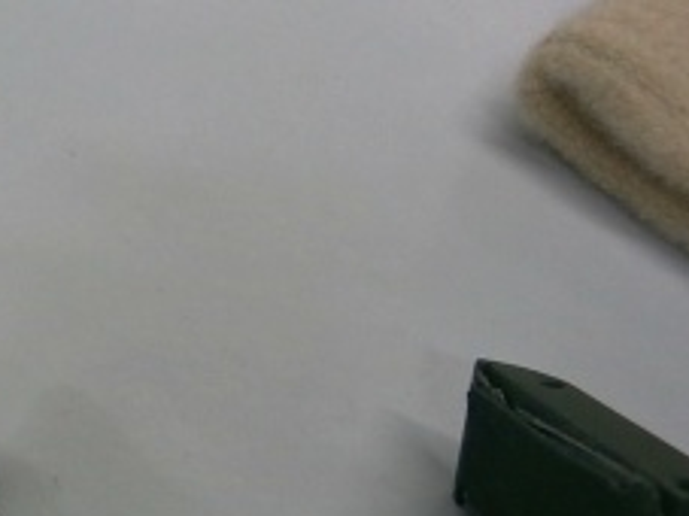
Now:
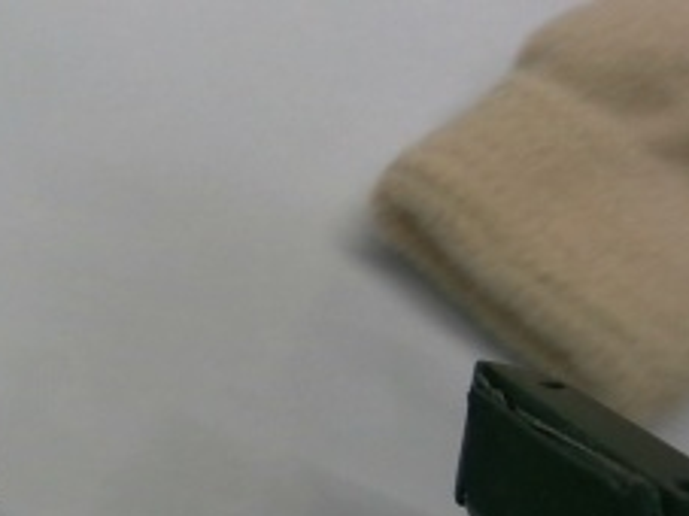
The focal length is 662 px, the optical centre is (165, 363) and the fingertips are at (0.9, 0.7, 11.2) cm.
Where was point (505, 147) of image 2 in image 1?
[679, 16]
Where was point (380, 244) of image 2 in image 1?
[525, 128]
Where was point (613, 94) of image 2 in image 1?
out of view
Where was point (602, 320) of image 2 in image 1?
out of view
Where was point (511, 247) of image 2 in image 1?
out of view
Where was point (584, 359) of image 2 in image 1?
out of view
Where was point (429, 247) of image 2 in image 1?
[588, 126]
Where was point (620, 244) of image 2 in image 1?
out of view
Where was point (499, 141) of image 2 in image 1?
[672, 10]
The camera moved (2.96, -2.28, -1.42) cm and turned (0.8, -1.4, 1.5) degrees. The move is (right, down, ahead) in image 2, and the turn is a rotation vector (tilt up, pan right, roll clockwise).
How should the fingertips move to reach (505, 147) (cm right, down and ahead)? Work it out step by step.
In image 1: (679, 16)
Lens distortion: small
With the camera's turn undone = (679, 16) rotated by (-0.8, 1.4, -1.5) degrees = (692, 7)
Shift in x = 692 − 505 = 187 px
Pixels from centre = 692 − 165 = 527 px
Depth = (focal length × move right − pixels from centre × move ahead) / shift = (662 × 2.96 − 527 × (-1.42)) / 187 = (1959.52 − (-748.34)) / 187 = 2707.86 / 187 = 14.5 cm
Right of the camera = (x − centre x) × depth / focal length = (505 − 165) × 14.5 / 662 = 7.4 cm
Down from the camera = (y − centre y) × depth / focal length = (147 − 363) × 14.5 / 662 = -4.7 cm
From the fingertips = (right, down, depth) − fingertips = (7.4, -4.7, 14.5) − (0.9, 0.7, 11.2) = (6.5, -5.4, 3.3) cm
Between the fingers? no
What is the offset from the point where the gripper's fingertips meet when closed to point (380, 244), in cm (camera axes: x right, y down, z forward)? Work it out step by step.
In image 1: (525, 128)
Lens distortion: small
With the camera's turn undone = (525, 128) rotated by (-0.8, 1.4, -1.5) degrees = (538, 126)
Shift in x = 538 − 380 = 158 px
Pixels from centre = 538 − 165 = 373 px
Depth = (focal length × move right − pixels from centre × move ahead) / shift = (662 × 2.96 − 373 × (-1.42)) / 158 = (1959.52 − (-529.66)) / 158 = 2489.18 / 158 = 15.8 cm
Right of the camera = (x − centre x) × depth / focal length = (380 − 165) × 15.8 / 662 = 5.1 cm
Down from the camera = (y − centre y) × depth / focal length = (244 − 363) × 15.8 / 662 = -2.8 cm
From the fingertips = (right, down, depth) − fingertips = (5.1, -2.8, 15.8) − (0.9, 0.7, 11.2) = (4.2, -3.5, 4.6) cm
Between the fingers? no
